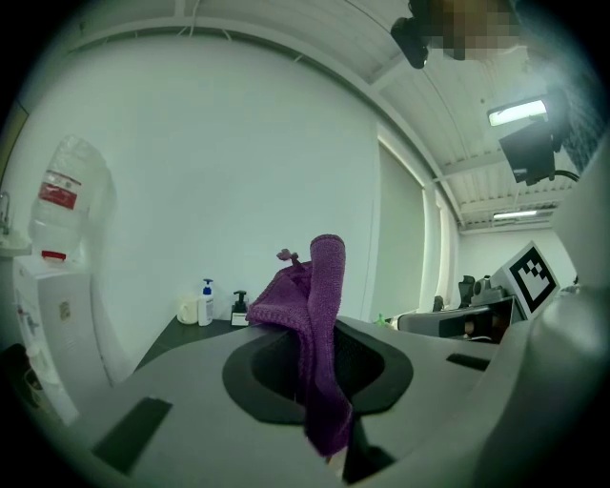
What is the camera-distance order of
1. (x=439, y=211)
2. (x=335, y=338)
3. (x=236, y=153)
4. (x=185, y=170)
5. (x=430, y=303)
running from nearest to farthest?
(x=335, y=338) < (x=185, y=170) < (x=236, y=153) < (x=430, y=303) < (x=439, y=211)

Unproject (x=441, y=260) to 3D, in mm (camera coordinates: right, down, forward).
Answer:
(2485, 304, 2085)

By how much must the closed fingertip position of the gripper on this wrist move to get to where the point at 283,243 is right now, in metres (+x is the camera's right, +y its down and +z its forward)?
(-0.123, -0.057, 0.579)

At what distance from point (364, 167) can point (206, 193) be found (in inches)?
41.72

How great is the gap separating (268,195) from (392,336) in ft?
2.29

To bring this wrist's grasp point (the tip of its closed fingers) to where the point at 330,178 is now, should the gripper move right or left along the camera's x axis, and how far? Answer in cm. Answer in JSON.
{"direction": "right", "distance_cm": 13.2}

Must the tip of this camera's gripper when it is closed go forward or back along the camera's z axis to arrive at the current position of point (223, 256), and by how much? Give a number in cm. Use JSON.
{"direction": "forward", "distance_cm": 45.0}

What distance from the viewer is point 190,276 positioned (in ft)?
1.61

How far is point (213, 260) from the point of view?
21.20 inches

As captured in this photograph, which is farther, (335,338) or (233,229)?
(233,229)

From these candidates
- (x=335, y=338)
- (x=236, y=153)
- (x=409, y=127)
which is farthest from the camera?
(x=409, y=127)

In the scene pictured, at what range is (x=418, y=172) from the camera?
1.70 meters

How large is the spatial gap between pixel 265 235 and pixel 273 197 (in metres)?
0.19

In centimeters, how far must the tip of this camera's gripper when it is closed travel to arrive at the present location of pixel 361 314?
100.9

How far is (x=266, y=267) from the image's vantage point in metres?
0.65

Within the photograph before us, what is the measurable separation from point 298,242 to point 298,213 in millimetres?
148

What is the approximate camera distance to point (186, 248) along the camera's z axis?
1.600 feet

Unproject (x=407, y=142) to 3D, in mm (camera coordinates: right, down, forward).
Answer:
(1332, -1360, 1450)

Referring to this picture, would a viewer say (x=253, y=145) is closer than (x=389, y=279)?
Yes

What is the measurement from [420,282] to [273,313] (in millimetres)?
2501

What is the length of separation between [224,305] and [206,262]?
0.659ft

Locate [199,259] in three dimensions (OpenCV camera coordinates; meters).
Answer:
(-0.444, 0.064, 0.513)

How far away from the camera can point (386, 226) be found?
129.8 centimetres

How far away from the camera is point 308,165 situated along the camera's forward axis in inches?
29.96

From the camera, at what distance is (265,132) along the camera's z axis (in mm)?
645

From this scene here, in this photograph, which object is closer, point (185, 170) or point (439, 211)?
point (185, 170)

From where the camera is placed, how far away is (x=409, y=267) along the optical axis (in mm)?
1567
